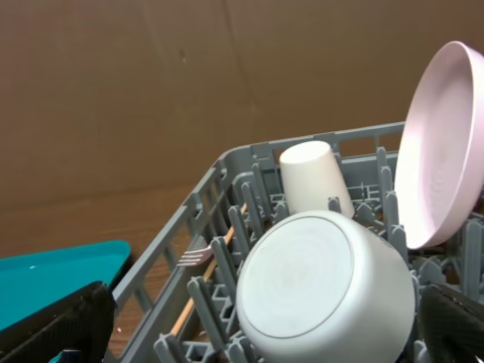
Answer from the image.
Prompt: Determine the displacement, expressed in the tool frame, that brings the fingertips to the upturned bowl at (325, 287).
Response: right by 1.3 inches, then down by 2.3 inches, then forward by 2.7 inches

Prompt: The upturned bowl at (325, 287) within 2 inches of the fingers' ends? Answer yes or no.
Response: no

